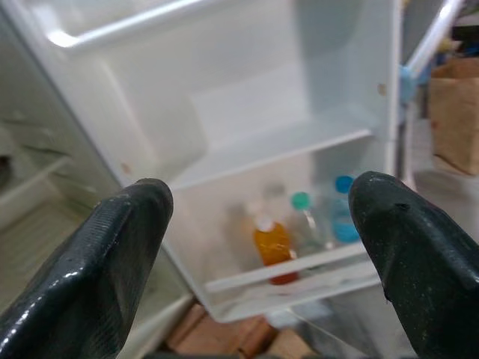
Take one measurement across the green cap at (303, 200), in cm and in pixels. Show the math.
Physical size ~ 3.1 cm
Edge pixels: (291, 200), (310, 200)
Size in pixels = 310 - 291 = 19 px
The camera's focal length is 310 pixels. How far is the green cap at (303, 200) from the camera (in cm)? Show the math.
Distance = focal length * physical size / size in pixels = 310 * 3.1 / 19 = 50.6 cm
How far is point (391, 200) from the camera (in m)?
0.078
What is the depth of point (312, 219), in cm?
53.8
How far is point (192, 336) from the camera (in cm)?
71.6
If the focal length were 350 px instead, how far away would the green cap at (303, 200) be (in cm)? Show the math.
Distance = focal length * physical size / size in pixels = 350 * 3.1 / 19 = 57.1 cm
